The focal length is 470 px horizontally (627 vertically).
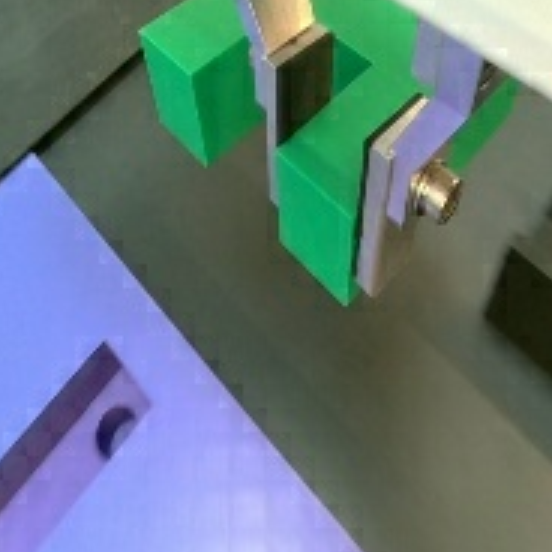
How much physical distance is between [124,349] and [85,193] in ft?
0.473

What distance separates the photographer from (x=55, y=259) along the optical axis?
223 millimetres

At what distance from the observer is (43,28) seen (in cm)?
32.6

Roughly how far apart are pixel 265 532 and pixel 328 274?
71mm

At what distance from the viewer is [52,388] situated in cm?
19.6

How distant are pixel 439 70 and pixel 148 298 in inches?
5.63

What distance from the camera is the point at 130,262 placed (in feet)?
0.939

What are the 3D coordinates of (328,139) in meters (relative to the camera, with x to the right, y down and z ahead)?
(0.017, -0.032, 0.150)

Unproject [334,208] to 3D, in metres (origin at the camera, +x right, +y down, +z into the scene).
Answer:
(0.017, -0.015, 0.137)

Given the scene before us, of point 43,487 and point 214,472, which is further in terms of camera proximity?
point 43,487

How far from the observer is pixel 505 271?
21.0 cm

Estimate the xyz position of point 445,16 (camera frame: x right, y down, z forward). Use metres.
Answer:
(0.026, -0.030, 0.072)

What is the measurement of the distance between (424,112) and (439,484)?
144 millimetres

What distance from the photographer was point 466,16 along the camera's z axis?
70 millimetres

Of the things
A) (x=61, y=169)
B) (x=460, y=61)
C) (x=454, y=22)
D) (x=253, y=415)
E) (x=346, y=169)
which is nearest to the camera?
(x=454, y=22)

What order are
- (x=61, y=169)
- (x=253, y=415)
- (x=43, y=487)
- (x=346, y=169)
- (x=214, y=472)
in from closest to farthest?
(x=346, y=169) → (x=214, y=472) → (x=43, y=487) → (x=253, y=415) → (x=61, y=169)

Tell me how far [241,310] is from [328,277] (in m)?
0.115

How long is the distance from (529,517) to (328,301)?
0.125m

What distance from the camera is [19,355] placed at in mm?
205

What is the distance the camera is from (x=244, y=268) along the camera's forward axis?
0.894ft

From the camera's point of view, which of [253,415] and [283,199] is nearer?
[283,199]

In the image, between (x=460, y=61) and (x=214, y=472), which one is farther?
(x=214, y=472)

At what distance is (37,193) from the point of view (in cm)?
24.2
